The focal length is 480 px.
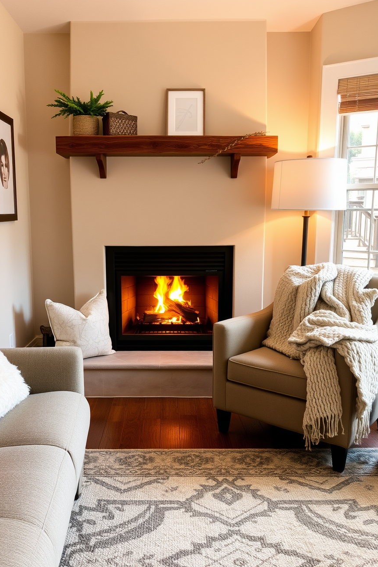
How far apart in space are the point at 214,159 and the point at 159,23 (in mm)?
1009

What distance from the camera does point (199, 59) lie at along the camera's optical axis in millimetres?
3392

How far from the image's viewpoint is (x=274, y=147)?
10.7 feet

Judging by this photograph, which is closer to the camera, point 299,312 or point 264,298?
point 299,312

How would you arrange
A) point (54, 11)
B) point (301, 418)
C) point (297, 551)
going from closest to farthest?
1. point (297, 551)
2. point (301, 418)
3. point (54, 11)

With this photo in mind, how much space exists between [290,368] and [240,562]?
0.95m

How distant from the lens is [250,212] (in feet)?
11.5

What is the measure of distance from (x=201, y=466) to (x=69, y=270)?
2.09m

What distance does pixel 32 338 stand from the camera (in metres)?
3.75

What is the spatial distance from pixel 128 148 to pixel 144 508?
2225 millimetres

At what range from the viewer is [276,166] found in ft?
10.7

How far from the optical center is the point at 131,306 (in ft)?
12.3

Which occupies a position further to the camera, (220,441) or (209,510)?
(220,441)

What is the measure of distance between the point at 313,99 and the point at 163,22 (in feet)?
3.94

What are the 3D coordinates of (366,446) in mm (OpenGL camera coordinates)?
(913, -841, -2454)

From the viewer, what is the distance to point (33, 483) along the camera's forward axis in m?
1.27

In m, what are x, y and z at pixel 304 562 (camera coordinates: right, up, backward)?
(0.39, -0.94, -1.59)

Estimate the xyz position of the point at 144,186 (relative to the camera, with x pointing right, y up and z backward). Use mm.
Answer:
(-319, 704, -3446)

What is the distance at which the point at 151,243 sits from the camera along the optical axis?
11.5 feet

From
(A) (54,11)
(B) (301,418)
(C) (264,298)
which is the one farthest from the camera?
(C) (264,298)

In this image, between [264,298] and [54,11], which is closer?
[54,11]

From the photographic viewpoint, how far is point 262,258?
11.7 ft

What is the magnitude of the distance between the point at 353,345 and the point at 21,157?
2705 mm
